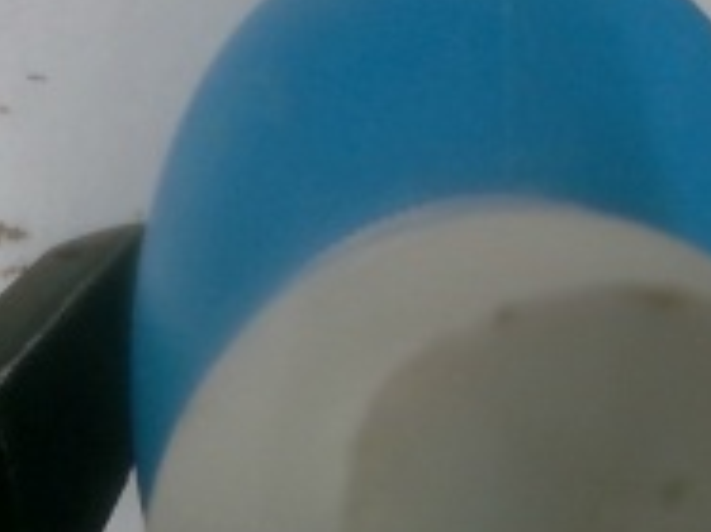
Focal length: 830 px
**Question:** Along the viewing direction, how far away is point (108, 5)?
**Answer:** 211 mm

**Question:** What's the distance to point (169, 74) from the camera position?
**Answer:** 214 mm

**Question:** depth from camera for point (36, 58)
**Answer:** 215 mm

**Question:** Between point (108, 5) and point (169, 74), how far is it?
**Answer:** 23 mm

**Question:** Tell me the distance from the viewpoint to point (123, 188).
**Answer:** 220 mm

**Question:** Estimate the distance that separates point (36, 62) and point (36, 58).
**Answer:** 1 mm

**Question:** Could you estimate how far point (36, 62) is from the camera?
**Answer:** 215 mm

**Question:** distance camera point (226, 1)
**Answer:** 210 mm

